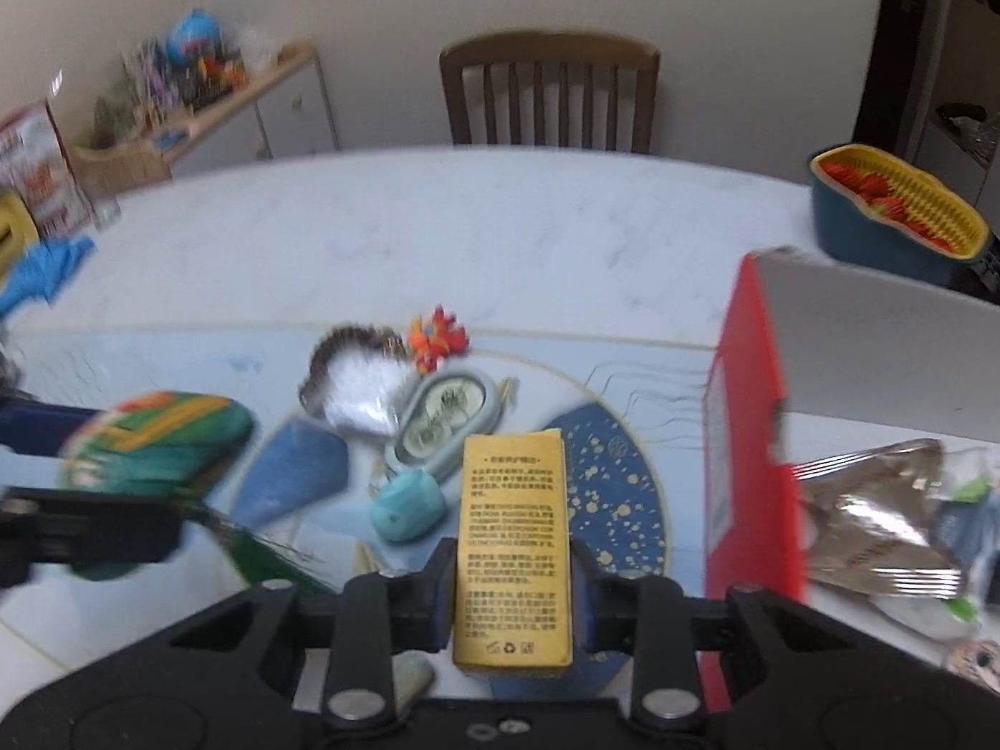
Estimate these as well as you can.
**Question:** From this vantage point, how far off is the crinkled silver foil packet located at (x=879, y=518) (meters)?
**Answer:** 0.206

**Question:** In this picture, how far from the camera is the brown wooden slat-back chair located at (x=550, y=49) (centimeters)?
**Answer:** 90.9

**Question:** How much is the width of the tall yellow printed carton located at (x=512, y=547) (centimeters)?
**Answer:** 2.9

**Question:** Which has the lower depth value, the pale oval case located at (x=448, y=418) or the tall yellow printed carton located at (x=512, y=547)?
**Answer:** tall yellow printed carton

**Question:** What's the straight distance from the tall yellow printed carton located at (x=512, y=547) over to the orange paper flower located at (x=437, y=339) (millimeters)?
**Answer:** 234

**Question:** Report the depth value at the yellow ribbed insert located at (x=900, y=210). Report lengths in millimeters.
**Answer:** 375

